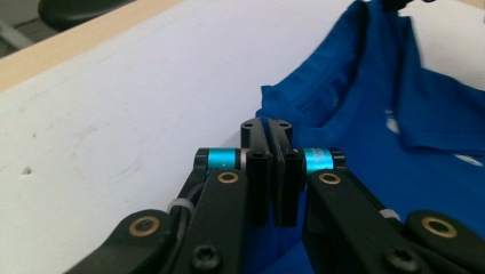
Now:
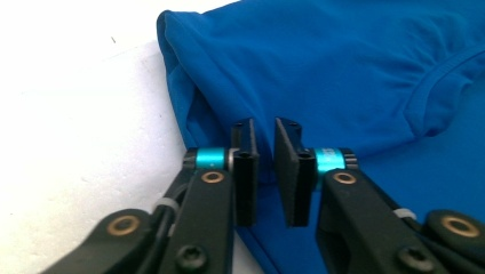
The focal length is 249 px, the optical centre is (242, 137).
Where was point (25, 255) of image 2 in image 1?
out of view
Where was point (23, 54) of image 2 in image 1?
out of view
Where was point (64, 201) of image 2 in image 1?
out of view
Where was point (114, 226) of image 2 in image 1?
on the gripper
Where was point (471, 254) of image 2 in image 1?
on the gripper
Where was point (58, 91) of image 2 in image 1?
out of view
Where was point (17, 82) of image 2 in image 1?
out of view
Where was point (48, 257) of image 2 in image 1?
out of view
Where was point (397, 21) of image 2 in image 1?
[373, 154]
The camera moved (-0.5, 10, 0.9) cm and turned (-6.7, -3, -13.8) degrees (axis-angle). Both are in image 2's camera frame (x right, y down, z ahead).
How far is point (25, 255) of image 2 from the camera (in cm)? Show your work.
In image 1: out of view, so can't triangulate
Depth ≈ 9.4 cm
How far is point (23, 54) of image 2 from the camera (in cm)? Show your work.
In image 1: out of view, so can't triangulate
Depth ≈ 13.5 cm
